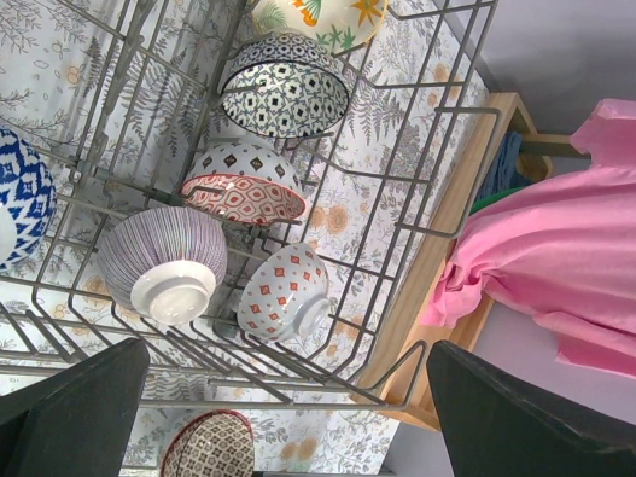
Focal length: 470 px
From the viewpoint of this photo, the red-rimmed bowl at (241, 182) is 40.0 centimeters away.
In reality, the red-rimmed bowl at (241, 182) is 10.4 centimeters wide.
